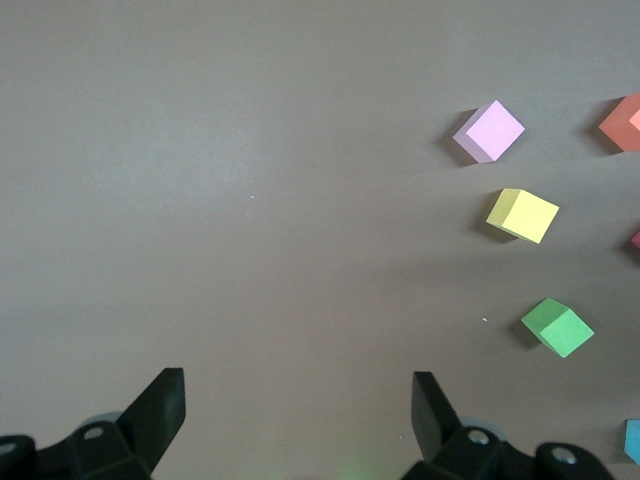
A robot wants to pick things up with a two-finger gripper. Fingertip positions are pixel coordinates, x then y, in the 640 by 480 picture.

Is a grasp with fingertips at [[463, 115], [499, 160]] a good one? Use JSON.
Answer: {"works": true}

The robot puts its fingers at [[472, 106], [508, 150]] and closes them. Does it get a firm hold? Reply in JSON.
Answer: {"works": true}

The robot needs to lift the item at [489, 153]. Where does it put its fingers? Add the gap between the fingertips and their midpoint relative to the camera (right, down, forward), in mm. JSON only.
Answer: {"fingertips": [[469, 110], [504, 155]], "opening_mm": 86, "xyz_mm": [242, -165, 570]}

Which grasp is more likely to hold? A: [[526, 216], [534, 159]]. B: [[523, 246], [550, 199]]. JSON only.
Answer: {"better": "B", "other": "finger_hits_object"}

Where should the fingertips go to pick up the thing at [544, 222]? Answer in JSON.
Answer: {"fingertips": [[507, 238], [533, 191]]}

